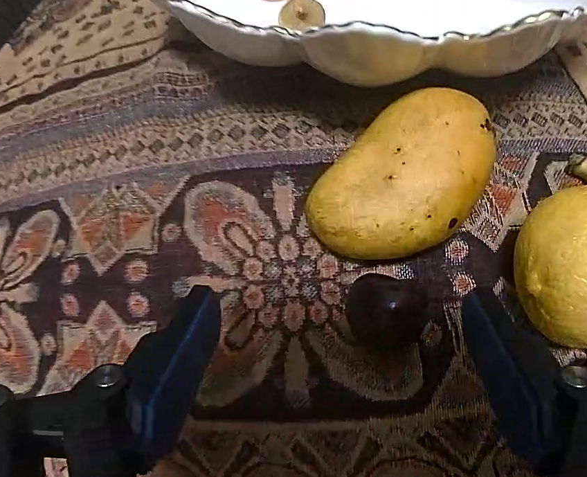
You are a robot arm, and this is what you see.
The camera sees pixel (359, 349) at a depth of 14.3 cm.
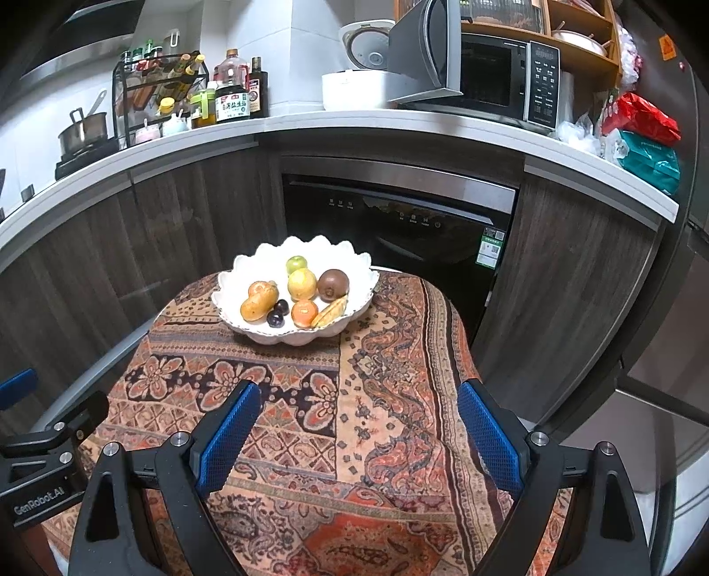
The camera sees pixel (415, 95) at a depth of 44.2 cm.
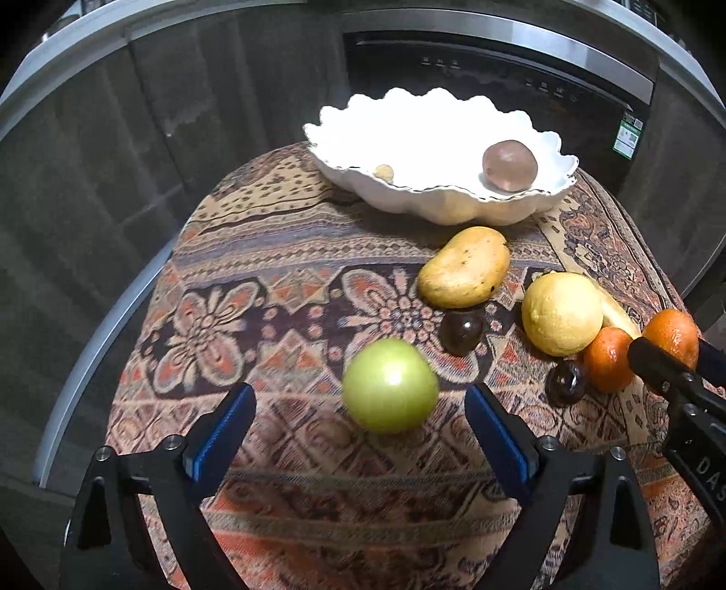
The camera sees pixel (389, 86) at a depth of 42.9 cm.
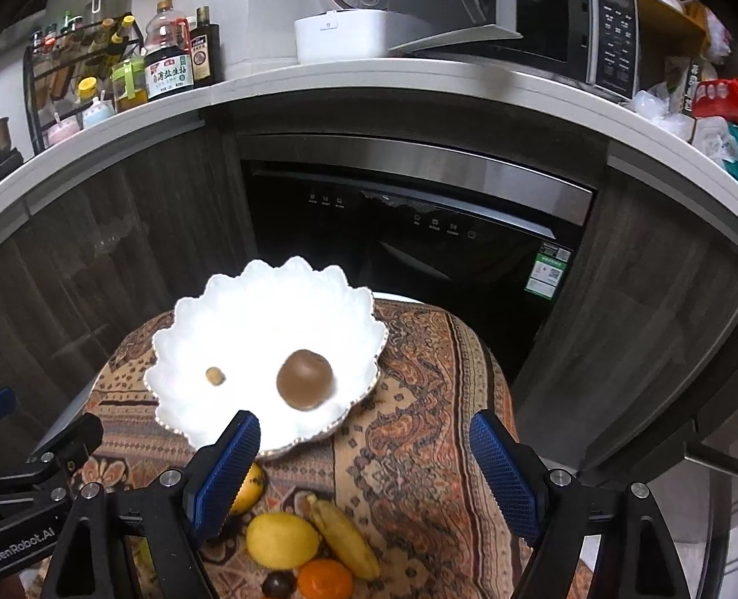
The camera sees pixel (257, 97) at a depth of 42.8 cm.
